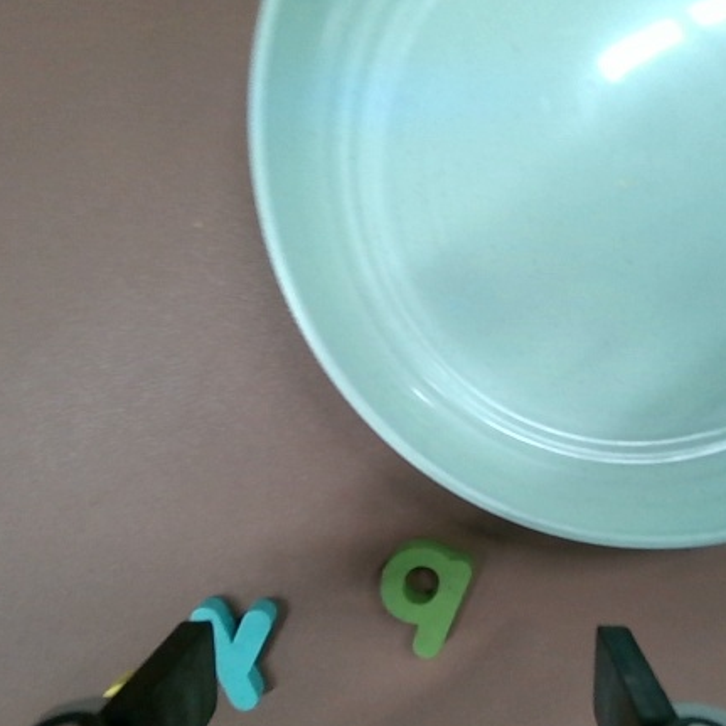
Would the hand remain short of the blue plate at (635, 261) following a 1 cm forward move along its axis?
yes
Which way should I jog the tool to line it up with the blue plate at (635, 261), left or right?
right
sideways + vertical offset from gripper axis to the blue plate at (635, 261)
right by 6.0 cm; up by 9.6 cm
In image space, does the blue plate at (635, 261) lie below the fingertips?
no
